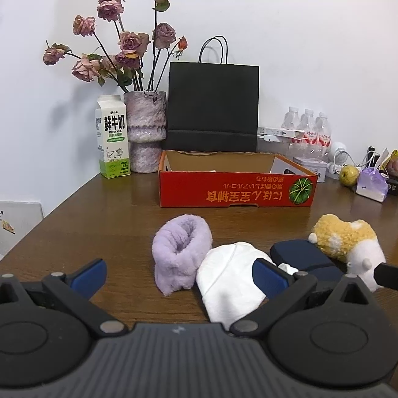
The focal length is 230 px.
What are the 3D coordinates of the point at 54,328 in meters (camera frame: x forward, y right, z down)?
(0.048, -0.041, 0.037)

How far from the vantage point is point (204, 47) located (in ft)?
2.05

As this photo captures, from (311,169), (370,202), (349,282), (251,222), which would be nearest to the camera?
(349,282)

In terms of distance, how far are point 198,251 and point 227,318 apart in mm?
74

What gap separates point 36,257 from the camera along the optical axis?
25.3 centimetres

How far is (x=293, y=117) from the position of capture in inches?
27.18

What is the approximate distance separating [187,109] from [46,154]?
1.885ft

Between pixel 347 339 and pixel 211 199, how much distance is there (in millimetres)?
387

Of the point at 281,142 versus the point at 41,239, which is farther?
the point at 281,142

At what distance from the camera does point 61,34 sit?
1.841ft

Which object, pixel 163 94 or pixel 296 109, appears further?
pixel 296 109

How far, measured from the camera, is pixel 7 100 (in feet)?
2.06

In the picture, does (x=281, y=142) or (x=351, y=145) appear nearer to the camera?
(x=281, y=142)

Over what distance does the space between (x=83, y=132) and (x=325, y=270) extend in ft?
2.62

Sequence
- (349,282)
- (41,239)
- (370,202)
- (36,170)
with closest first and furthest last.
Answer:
(349,282) < (41,239) < (370,202) < (36,170)

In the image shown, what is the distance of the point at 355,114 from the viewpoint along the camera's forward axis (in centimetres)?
70.2

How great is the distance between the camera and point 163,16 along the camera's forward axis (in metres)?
0.57

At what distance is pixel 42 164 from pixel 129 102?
1.544 ft

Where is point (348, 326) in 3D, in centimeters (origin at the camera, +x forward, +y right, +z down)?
(5.1, 4.7, 3.8)

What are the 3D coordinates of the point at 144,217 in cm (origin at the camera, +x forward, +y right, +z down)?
(39.0, -9.5, 3.2)

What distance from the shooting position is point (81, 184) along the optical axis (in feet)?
2.55

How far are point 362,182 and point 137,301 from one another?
2.185 feet

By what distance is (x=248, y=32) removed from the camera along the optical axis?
1.982 feet
